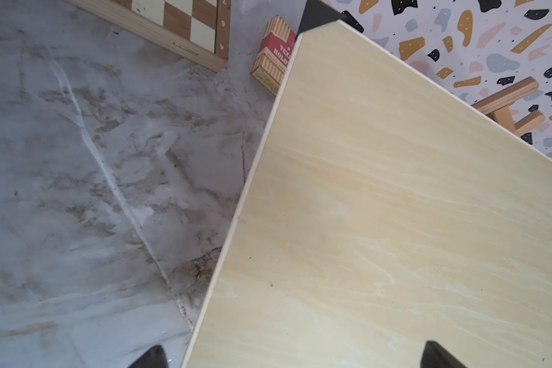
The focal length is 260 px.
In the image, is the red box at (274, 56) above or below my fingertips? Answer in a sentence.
In the image, the red box at (274, 56) is above the fingertips.
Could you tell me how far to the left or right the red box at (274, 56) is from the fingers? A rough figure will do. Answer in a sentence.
The side-to-side move that centers the gripper on the red box at (274, 56) is 3 cm left.
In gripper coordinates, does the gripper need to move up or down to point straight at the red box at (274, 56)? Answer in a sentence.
To aim directly at the red box at (274, 56), the end effector must shift, in its own frame, up.
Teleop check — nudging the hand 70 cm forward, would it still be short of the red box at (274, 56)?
no
